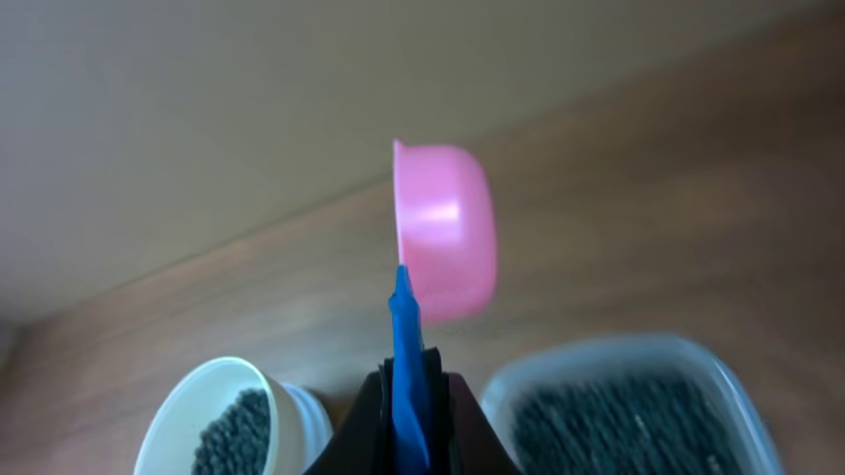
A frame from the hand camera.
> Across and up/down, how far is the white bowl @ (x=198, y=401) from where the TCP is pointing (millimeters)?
Left: 222 mm, down: 257 mm.
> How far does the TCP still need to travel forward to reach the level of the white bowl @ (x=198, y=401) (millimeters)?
246 mm.
